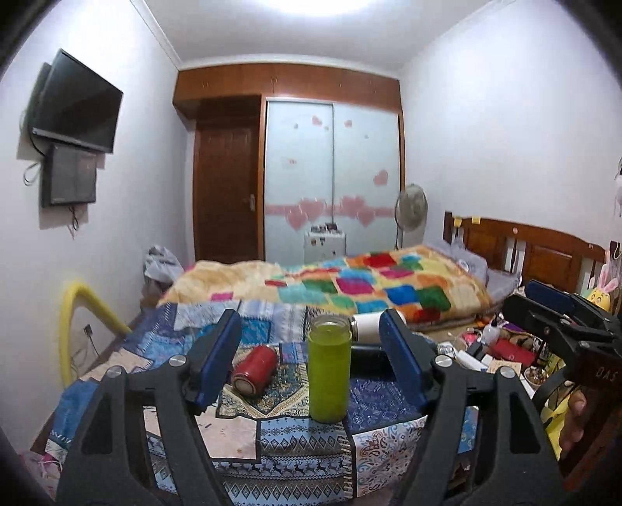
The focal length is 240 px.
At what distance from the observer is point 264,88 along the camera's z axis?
1.995m

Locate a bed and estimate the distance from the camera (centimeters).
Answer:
[350, 288], 101.8 centimeters

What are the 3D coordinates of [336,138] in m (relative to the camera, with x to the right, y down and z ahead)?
(0.259, -1.144, 2.243)

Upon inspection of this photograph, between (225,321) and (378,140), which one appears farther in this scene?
(378,140)

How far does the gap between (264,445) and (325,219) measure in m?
2.227

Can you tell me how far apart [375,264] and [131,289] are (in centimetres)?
172.1

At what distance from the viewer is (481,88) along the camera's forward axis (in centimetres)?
105.6

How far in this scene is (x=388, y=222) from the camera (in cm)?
247.9

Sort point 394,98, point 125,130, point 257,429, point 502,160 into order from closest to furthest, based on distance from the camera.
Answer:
point 257,429 < point 502,160 < point 125,130 < point 394,98

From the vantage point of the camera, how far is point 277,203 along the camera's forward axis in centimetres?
230.3

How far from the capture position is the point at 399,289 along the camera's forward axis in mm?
1016

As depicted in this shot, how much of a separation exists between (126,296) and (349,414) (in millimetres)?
1711

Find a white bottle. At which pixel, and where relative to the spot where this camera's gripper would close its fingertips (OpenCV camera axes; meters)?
(367, 329), offset (0.127, 0.142, 0.378)

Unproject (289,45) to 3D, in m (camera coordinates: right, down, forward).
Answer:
(-0.212, -2.009, 1.690)

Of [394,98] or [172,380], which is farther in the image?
[394,98]

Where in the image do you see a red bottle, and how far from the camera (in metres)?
[254, 370], 0.379 metres

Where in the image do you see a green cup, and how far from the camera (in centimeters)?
(330, 370), 29.3 centimeters

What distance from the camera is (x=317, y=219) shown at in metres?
2.380

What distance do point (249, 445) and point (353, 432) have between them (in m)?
0.156

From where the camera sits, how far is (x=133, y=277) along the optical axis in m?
1.442

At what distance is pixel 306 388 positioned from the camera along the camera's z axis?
0.399 meters

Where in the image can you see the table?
(295, 444)
